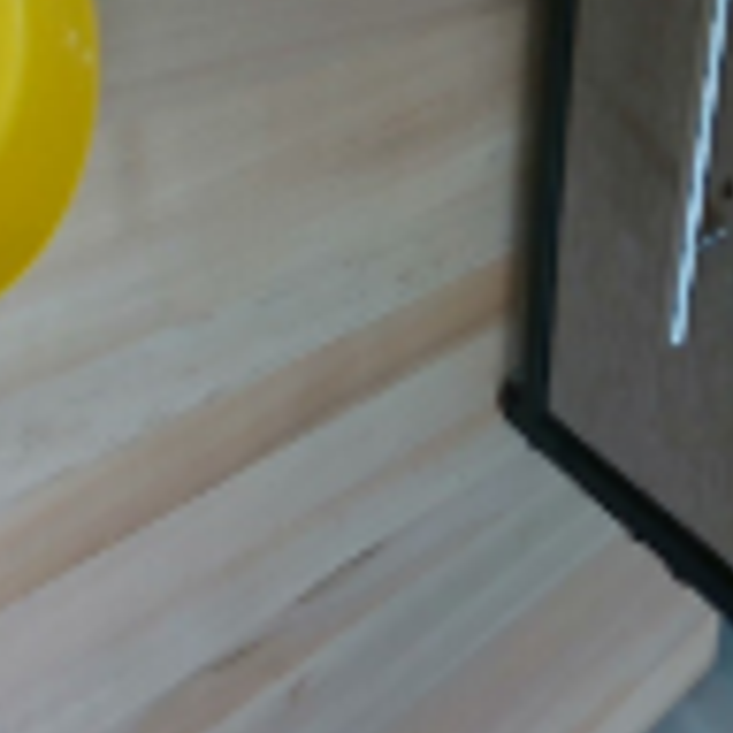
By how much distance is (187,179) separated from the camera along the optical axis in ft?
1.41

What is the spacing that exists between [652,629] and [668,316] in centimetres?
43.4

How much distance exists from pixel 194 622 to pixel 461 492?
19.1 cm

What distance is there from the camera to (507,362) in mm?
606

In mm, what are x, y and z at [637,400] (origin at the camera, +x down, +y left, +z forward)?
(14, -148, 512)

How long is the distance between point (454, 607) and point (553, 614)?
11.6 centimetres

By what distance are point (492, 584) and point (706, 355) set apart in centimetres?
23.9

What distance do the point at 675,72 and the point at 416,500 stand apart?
24.7cm

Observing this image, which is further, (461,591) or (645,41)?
(461,591)

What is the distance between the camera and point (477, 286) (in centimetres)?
56.8

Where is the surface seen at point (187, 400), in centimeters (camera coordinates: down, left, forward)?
(1.2, 8.7, 46.2)

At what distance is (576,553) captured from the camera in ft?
2.35

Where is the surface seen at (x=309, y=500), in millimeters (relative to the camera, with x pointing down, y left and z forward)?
(56, 32, 529)

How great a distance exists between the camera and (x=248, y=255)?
46.1 cm

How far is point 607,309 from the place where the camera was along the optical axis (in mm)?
518

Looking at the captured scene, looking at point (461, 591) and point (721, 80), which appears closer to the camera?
point (721, 80)

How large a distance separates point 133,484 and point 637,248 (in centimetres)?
27.1

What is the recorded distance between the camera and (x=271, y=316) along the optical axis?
47.9 centimetres

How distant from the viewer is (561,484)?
2.227ft

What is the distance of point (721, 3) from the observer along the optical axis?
40.0 centimetres
